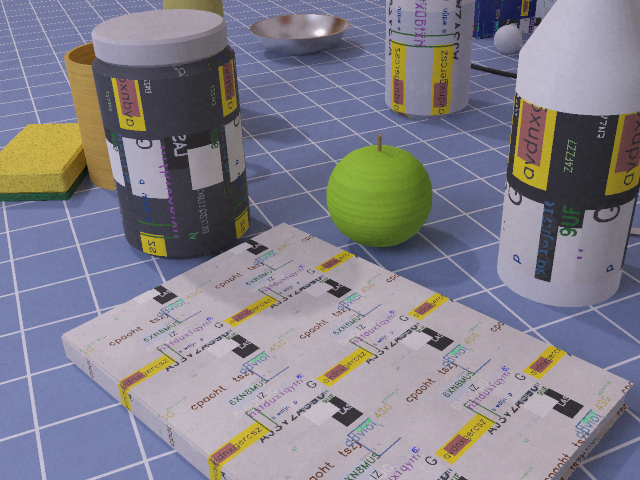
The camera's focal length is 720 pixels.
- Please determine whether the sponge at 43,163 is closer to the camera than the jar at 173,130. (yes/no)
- no
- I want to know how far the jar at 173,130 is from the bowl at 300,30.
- around 0.530 metres
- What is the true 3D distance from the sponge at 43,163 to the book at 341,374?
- around 0.318 metres
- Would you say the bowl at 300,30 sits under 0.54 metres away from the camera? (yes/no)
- no
